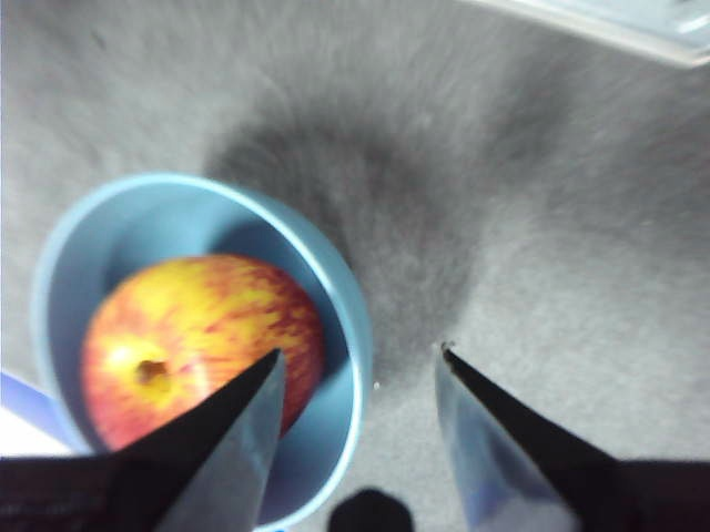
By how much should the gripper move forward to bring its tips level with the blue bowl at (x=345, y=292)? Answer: 0.02 m or so.
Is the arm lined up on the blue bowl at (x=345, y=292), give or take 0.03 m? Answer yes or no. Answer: Yes.
